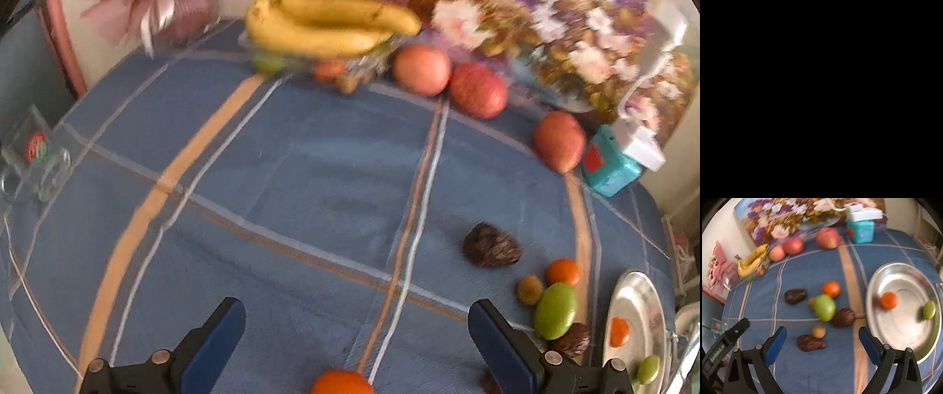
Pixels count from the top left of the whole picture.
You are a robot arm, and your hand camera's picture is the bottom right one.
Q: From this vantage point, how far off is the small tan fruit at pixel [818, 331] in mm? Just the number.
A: 160
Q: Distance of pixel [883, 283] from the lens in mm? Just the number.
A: 170
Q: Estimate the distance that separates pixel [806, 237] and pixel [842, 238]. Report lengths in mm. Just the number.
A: 141
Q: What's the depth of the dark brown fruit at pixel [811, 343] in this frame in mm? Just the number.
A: 151
